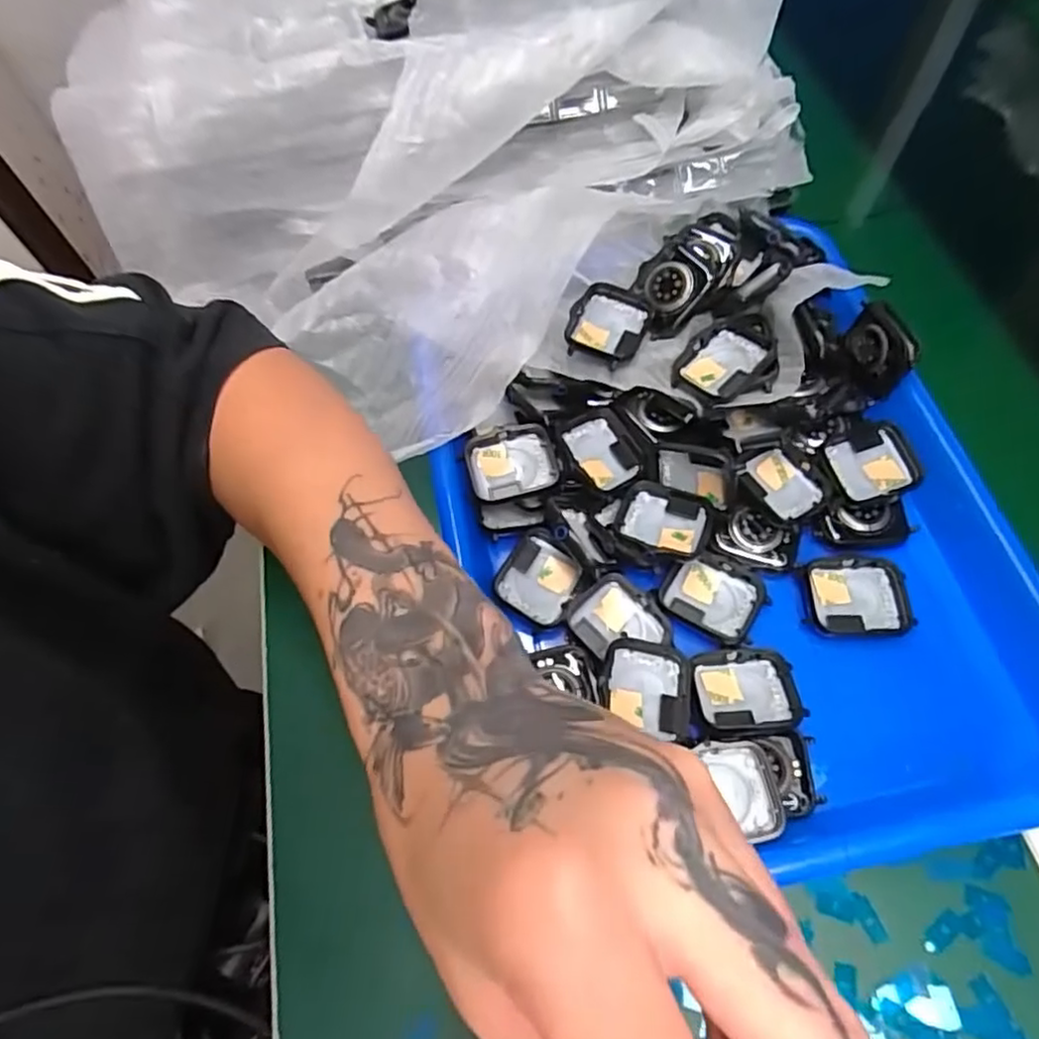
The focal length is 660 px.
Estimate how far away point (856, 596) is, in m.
0.300
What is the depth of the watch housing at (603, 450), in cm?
33.4
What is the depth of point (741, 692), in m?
0.279
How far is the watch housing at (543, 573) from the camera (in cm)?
31.8
